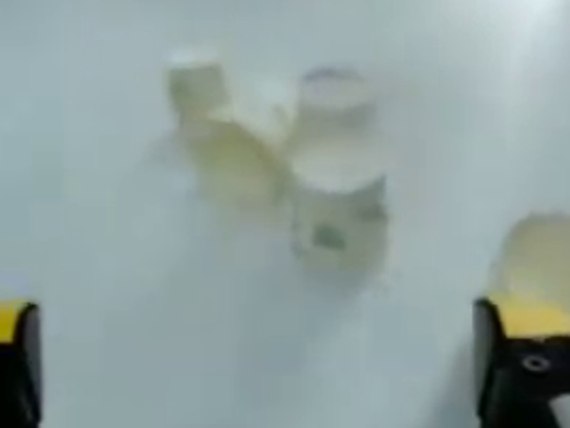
- What is the distance between the camera and the white table near x=9, y=207?
[a] 358mm [b] 171mm
- a
- What's the length of the vector from the white table near x=9, y=207 to the spot at x=271, y=167?
[a] 475mm [b] 242mm
- b
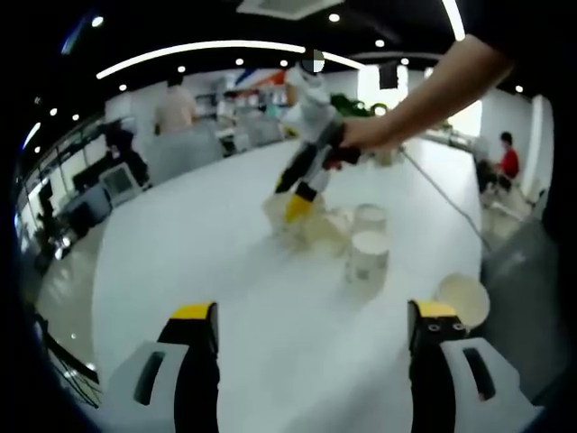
- What is the distance between the camera and the spot at x=405, y=83?
[a] 7521mm [b] 3527mm
- b
- What's the length of the vector from the white table near x=207, y=244 to the spot at x=393, y=359?
[a] 396mm [b] 736mm [c] 212mm
- a
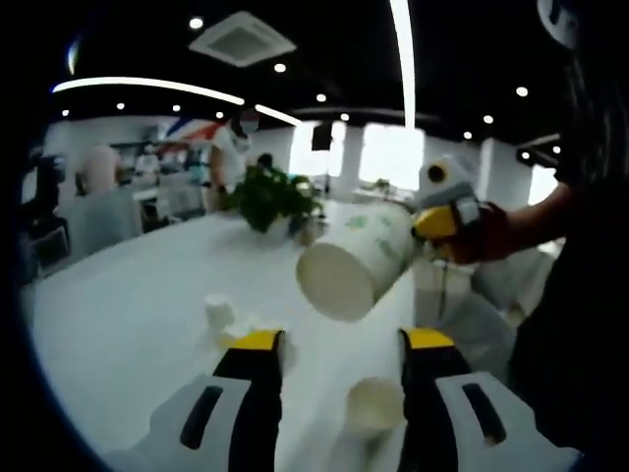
- What is the distance between the camera and the spot at x=230, y=294?
[a] 271mm [b] 474mm
- b
- What's the length of the vector from the spot at x=486, y=339 to the potted plant near x=275, y=197?
[a] 744mm [b] 1088mm
- a
